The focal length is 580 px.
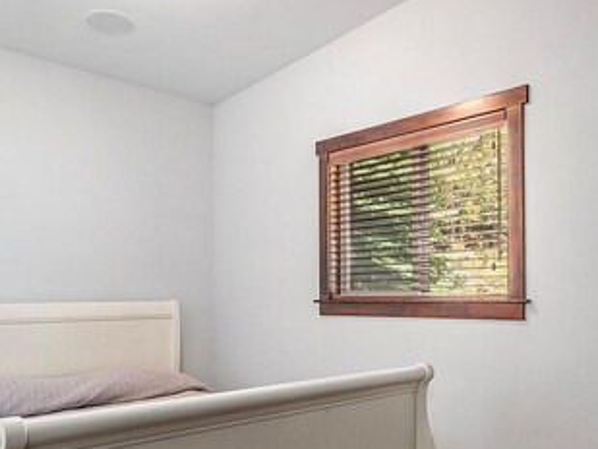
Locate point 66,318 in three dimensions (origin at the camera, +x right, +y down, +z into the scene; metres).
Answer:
(-1.31, 0.56, 3.48)

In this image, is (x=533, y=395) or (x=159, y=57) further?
(x=159, y=57)

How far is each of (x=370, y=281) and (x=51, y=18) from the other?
208cm

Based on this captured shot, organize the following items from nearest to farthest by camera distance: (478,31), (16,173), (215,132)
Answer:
1. (478,31)
2. (16,173)
3. (215,132)

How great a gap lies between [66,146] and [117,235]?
59 centimetres

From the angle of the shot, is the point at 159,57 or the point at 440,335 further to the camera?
the point at 159,57

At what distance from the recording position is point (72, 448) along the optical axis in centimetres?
141

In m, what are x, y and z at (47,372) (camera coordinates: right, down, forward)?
(-1.39, 0.84, 3.36)

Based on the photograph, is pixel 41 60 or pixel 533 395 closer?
pixel 533 395

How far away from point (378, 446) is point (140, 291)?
2276 mm

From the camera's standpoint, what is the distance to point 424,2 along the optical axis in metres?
2.91

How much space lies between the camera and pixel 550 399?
86.0 inches

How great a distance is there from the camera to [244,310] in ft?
12.8

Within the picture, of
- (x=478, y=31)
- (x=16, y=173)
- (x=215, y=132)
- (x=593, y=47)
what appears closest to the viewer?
(x=593, y=47)

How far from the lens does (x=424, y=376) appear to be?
2237 mm

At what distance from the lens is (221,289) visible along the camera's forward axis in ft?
13.5

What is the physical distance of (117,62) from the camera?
3750mm

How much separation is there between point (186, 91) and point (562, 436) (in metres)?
3.23

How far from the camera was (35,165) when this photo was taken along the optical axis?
3.63 m

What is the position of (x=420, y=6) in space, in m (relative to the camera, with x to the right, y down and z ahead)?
(0.61, -1.05, 2.93)

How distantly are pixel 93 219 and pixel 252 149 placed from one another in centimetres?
108

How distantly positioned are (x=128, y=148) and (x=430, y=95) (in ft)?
6.80

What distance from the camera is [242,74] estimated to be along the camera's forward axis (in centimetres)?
389
